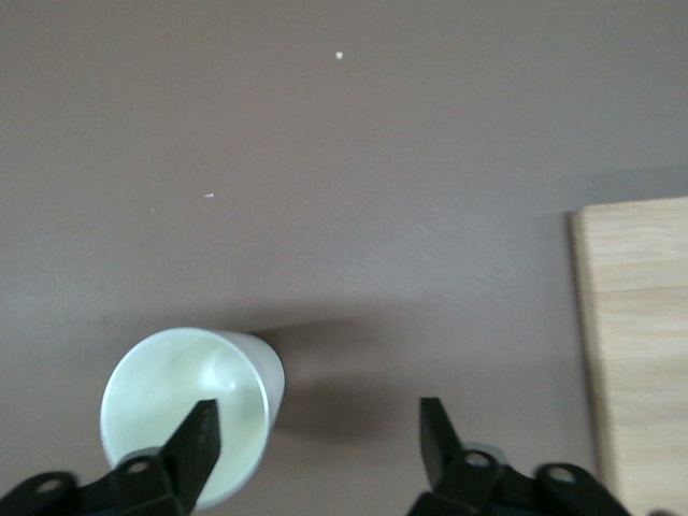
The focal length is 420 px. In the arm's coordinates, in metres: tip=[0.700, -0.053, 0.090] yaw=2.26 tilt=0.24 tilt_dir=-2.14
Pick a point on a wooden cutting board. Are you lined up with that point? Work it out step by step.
Wooden cutting board: pixel (631, 244)
Spot straight below the gripper: (338, 373)
Error right in the image ~ 0.171 m
Error up in the image ~ 0.073 m
Image right, in the arm's axes = (cos(yaw), sin(yaw)) = (cos(2.26), sin(2.26)) = (-0.636, 0.772)
Image up, in the arm's axes = (-sin(yaw), cos(yaw)) = (-0.772, -0.636)
Move = error right * image right + error up * image up = 0.171 * (-0.636, 0.772) + 0.073 * (-0.772, -0.636) = (-0.165, 0.086) m
Target = tip + move = (0.700, -0.053) + (-0.165, 0.086) = (0.535, 0.033) m
Distance to move = sqrt((-0.165)**2 + 0.086**2) = 0.186 m
Lined up (within 0.02 m)? 0.186 >= 0.02, so no
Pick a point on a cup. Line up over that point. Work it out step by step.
Cup: pixel (177, 368)
Spot straight below the gripper: (338, 373)
Error right in the image ~ -0.084 m
Error up in the image ~ 0.008 m
Image right, in the arm's axes = (cos(yaw), sin(yaw)) = (cos(2.26), sin(2.26)) = (-0.636, 0.772)
Image up, in the arm's axes = (-sin(yaw), cos(yaw)) = (-0.772, -0.636)
Move = error right * image right + error up * image up = -0.084 * (-0.636, 0.772) + 0.008 * (-0.772, -0.636) = (0.047, -0.070) m
Target = tip + move = (0.700, -0.053) + (0.047, -0.070) = (0.747, -0.123) m
Distance to move = sqrt(0.047**2 + (-0.070)**2) = 0.084 m
Lined up to begin with (within 0.02 m)? 0.084 >= 0.02, so no
